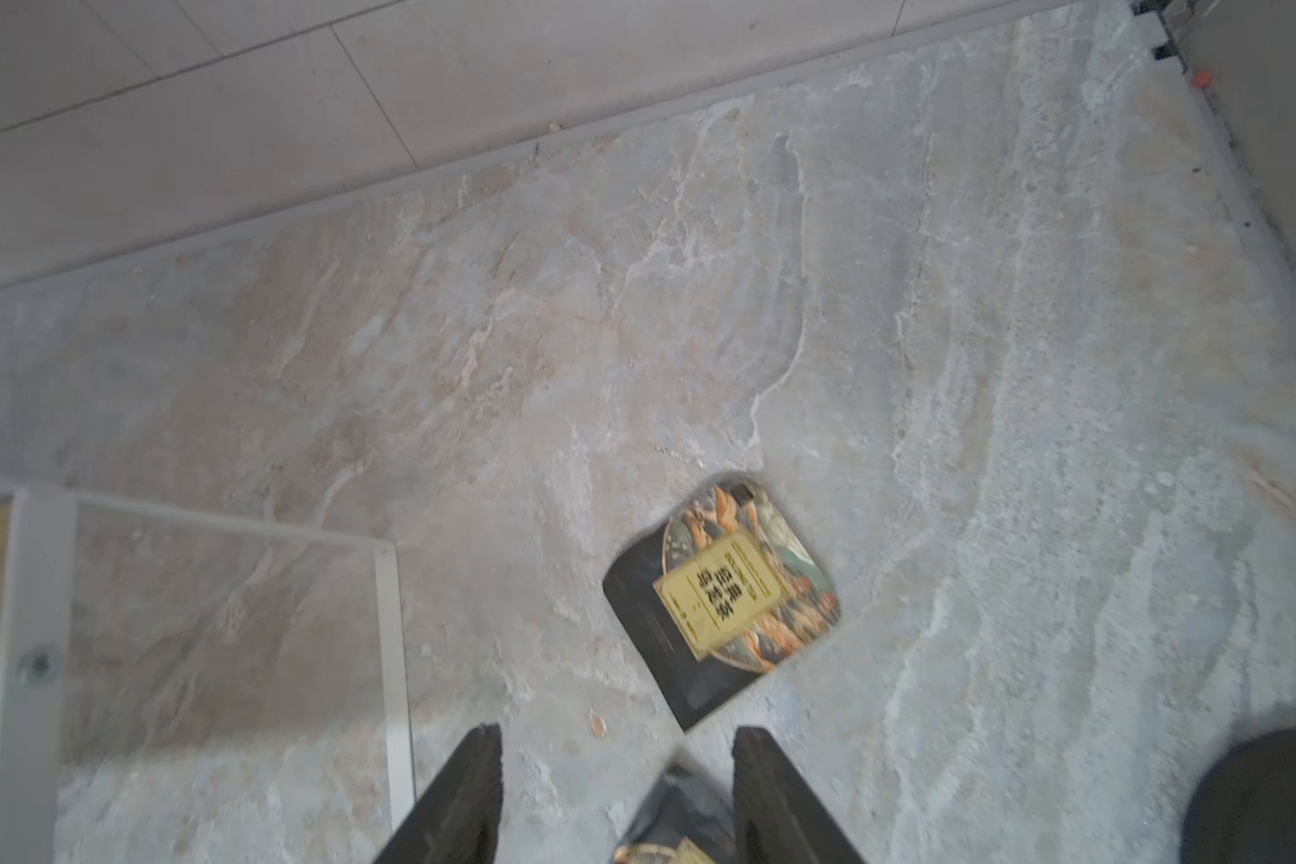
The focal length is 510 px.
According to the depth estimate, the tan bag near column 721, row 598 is 243 mm from the camera.
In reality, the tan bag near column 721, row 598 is 90 mm wide.
